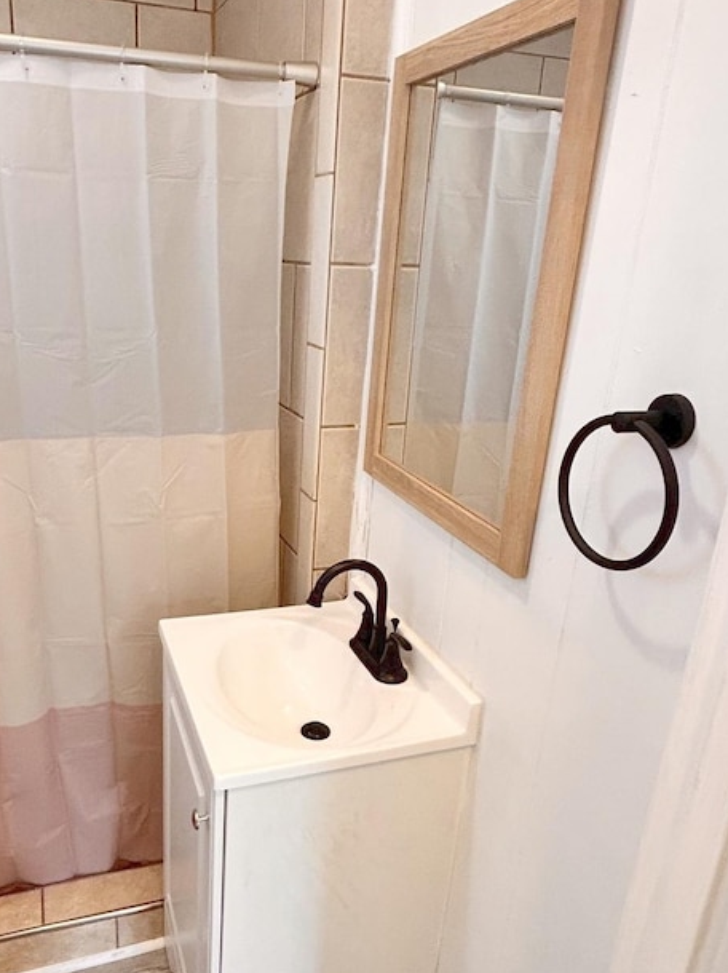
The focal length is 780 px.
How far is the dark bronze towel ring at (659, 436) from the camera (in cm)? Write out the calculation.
Opposite edges: (626, 410), (626, 573)
True size ≈ 15.3 cm
Apparent size = 573 − 410 = 163 px
Distance from the camera = focal length × true size ÷ apparent size = 780 × 15.3 ÷ 163 = 73.2 cm
